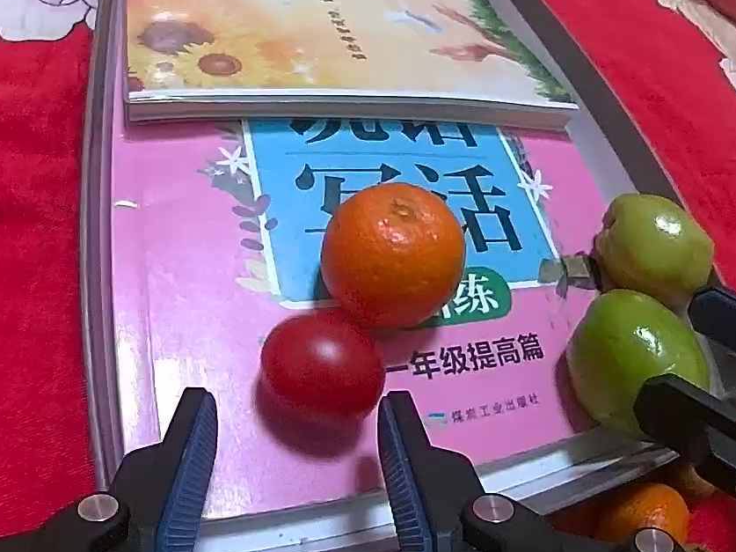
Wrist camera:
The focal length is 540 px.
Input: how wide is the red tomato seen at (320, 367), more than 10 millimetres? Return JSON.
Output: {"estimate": true}
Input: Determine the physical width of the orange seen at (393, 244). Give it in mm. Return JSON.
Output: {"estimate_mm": 40}
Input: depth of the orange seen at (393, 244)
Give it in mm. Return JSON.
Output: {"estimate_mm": 139}
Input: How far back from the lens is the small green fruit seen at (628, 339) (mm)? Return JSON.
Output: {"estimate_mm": 141}
